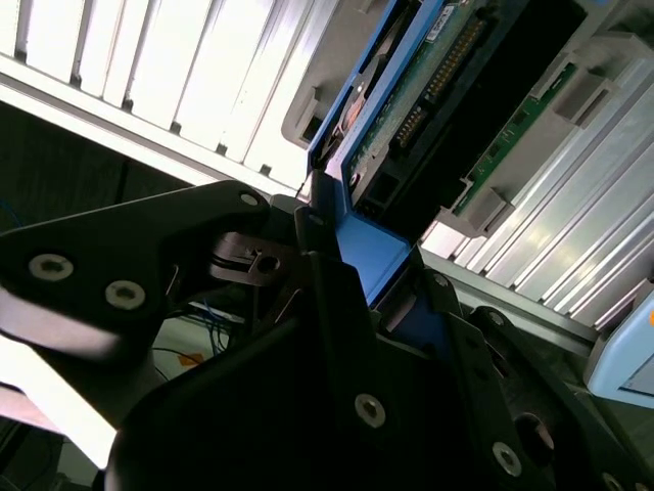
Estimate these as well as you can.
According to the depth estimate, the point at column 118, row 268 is 71 mm from the camera.
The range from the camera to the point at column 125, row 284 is 69 mm.
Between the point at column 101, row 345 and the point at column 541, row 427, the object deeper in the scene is the point at column 541, row 427.
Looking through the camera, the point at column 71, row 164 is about 1200 mm away.
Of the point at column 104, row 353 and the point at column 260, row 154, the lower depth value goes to the point at column 104, row 353.
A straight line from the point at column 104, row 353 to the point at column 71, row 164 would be 1374 mm long.
